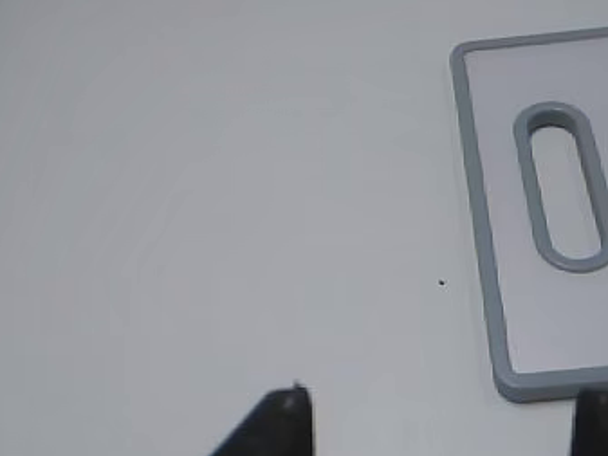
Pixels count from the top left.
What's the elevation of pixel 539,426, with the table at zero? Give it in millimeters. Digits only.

0

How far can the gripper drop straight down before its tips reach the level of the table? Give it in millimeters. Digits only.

209

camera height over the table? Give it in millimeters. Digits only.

323

